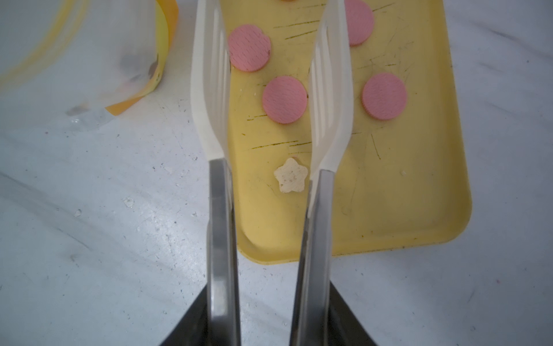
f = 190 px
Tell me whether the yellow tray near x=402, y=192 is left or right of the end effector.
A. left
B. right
B
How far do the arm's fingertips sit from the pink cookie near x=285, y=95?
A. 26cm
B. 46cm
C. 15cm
C
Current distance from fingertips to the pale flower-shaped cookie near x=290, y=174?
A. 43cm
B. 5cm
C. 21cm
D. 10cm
D
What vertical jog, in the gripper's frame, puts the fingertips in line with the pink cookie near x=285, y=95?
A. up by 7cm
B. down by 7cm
A
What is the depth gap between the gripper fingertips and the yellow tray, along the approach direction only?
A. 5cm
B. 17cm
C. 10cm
C
